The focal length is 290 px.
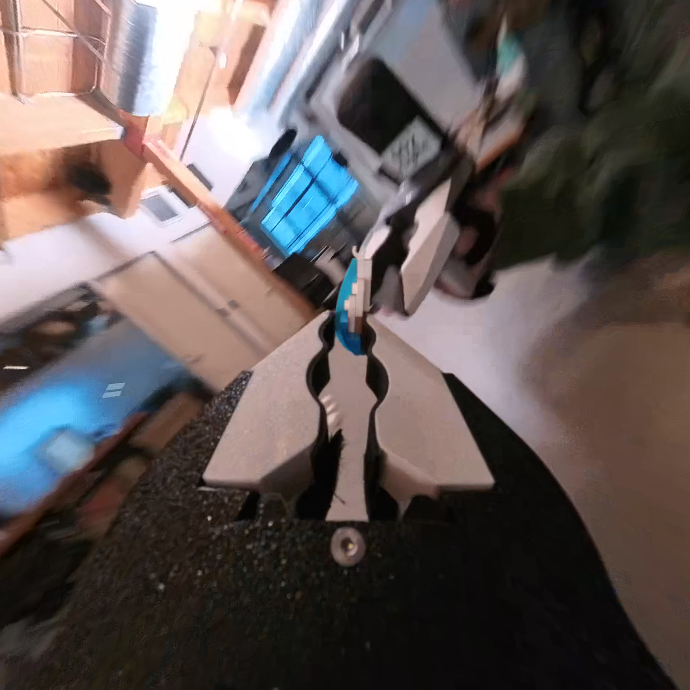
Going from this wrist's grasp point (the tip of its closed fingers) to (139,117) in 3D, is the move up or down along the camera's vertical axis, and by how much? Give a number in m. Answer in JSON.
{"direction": "up", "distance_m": 2.297}

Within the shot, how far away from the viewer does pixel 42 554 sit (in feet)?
5.201

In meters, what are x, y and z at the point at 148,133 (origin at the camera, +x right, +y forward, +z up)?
(-2.080, 3.072, 2.244)

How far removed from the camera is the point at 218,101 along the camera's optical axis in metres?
4.226

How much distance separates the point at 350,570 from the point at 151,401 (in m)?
4.256

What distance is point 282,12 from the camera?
334.0 cm

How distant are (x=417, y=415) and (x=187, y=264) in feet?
16.863

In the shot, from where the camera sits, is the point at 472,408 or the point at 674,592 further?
the point at 674,592

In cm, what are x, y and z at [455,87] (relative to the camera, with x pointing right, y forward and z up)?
(165.7, 432.6, 384.3)

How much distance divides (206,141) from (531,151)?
17.952 ft

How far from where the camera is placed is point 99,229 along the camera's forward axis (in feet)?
12.265

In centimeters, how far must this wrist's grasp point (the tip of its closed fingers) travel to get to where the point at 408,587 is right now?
12.0

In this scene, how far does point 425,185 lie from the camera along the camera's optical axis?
8.35 inches

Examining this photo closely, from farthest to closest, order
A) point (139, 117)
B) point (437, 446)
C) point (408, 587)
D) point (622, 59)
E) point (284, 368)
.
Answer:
point (139, 117) > point (622, 59) > point (284, 368) > point (437, 446) > point (408, 587)

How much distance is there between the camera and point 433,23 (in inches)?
161.39

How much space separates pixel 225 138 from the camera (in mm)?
4232

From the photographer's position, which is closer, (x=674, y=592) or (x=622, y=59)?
(x=674, y=592)

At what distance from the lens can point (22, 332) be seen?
2.975 meters

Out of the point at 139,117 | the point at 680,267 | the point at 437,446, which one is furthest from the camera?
the point at 139,117

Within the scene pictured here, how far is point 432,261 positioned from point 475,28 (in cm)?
320.2

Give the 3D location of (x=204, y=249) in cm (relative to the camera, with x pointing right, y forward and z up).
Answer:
(-230.8, 474.8, 155.9)

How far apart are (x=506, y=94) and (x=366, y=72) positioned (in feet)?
7.453

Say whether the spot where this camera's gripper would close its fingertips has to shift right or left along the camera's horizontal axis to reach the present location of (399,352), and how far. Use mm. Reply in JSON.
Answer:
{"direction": "right", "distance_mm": 19}

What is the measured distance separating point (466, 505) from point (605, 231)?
0.815 feet

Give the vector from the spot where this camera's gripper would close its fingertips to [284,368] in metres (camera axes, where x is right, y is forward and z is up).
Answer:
(-0.020, -0.056, -0.023)

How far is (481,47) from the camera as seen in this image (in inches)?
96.45

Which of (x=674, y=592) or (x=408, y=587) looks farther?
(x=674, y=592)
